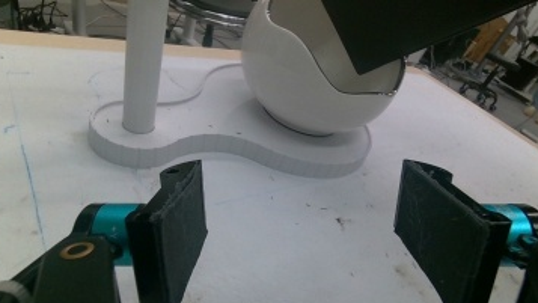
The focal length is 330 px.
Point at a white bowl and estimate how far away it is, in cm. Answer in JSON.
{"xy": [323, 100], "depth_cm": 23.3}
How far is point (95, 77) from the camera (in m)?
0.269
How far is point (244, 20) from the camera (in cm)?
103.4
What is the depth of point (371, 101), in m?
0.241
